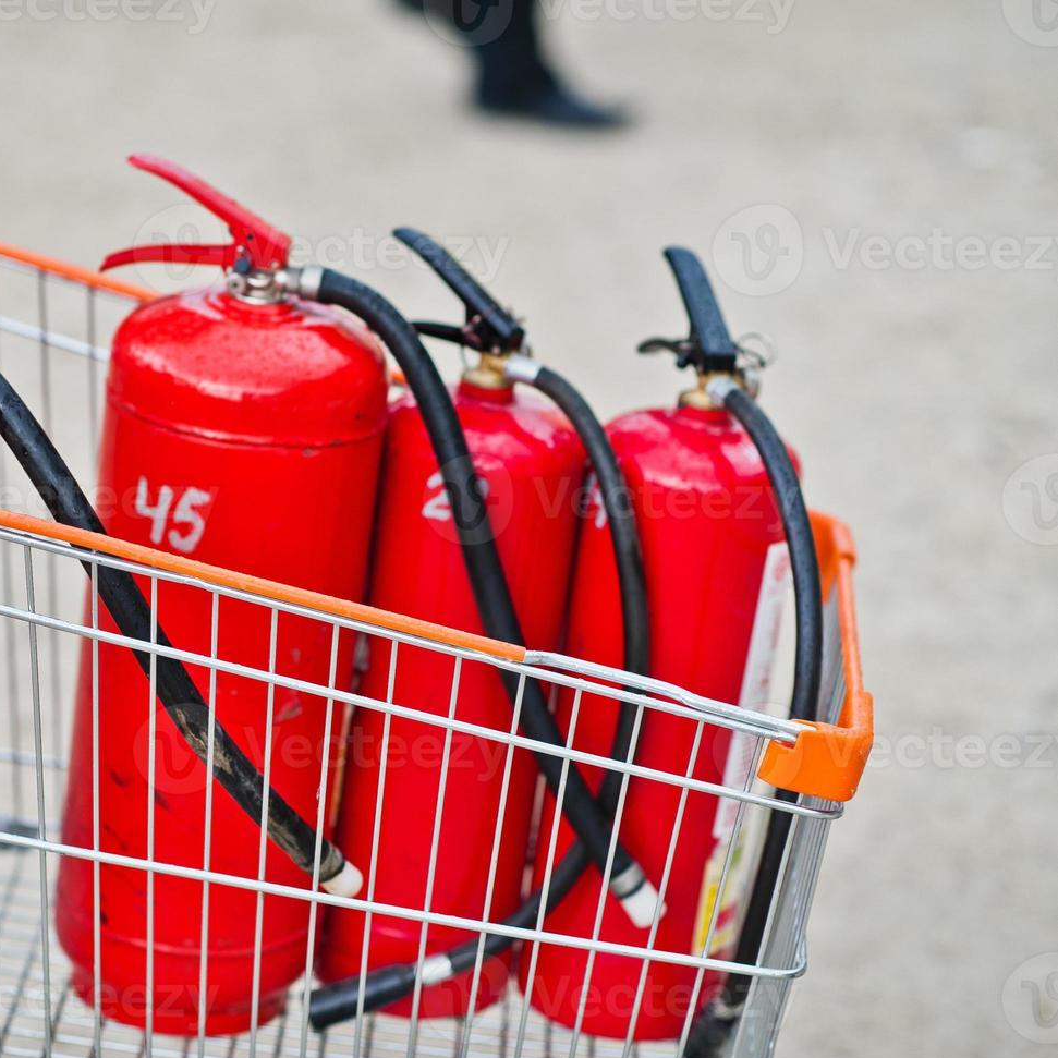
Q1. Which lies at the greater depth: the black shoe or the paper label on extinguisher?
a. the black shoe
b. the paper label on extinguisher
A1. a

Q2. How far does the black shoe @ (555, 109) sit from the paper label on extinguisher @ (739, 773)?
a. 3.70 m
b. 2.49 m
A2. b

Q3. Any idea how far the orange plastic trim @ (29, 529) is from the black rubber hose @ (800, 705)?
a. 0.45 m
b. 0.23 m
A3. a

